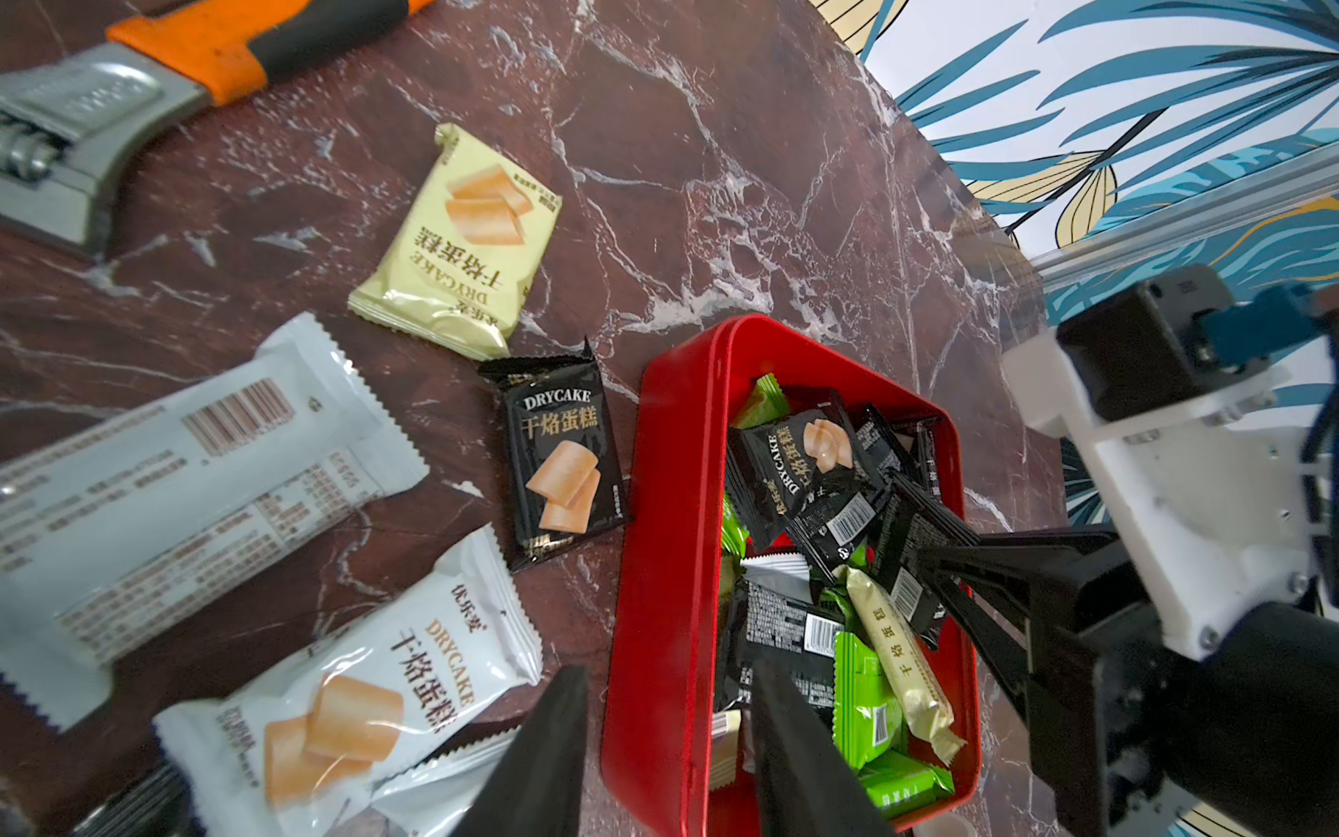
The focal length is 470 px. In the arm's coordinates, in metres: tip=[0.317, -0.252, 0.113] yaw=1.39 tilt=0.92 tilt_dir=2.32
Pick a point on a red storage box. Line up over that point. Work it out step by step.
Red storage box: pixel (699, 379)
Spot straight below the gripper: (511, 619)
Error right in the image: about 0.052 m
Error up in the image: about 0.081 m
Image right, in the arm's axes = (cos(yaw), sin(yaw)) = (cos(1.39), sin(1.39)) = (0.180, 0.984)
Image up, in the arm's axes = (-sin(yaw), cos(yaw)) = (-0.984, 0.180)
Move = error right * image right + error up * image up = 0.052 * (0.180, 0.984) + 0.081 * (-0.984, 0.180) = (-0.070, 0.066) m
Goal = tip + move = (0.317, -0.252) + (-0.070, 0.066) = (0.247, -0.186) m
Distance to move = sqrt((-0.070)^2 + 0.066^2) = 0.096 m
Lined up before the move (within 0.02 m)? 0.096 >= 0.02, so no
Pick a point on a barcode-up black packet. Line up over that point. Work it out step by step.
Barcode-up black packet: pixel (918, 518)
Spot straight below the gripper: (511, 619)
Error right in the image: about 0.188 m
Error up in the image: about 0.033 m
Image right, in the arm's axes = (cos(yaw), sin(yaw)) = (cos(1.39), sin(1.39)) = (0.180, 0.984)
Image up, in the arm's axes = (-sin(yaw), cos(yaw)) = (-0.984, 0.180)
Move = error right * image right + error up * image up = 0.188 * (0.180, 0.984) + 0.033 * (-0.984, 0.180) = (0.001, 0.191) m
Goal = tip + move = (0.317, -0.252) + (0.001, 0.191) = (0.318, -0.061) m
Distance to move = sqrt(0.001^2 + 0.191^2) = 0.191 m
Lined up before the move (within 0.02 m)? 0.191 >= 0.02, so no
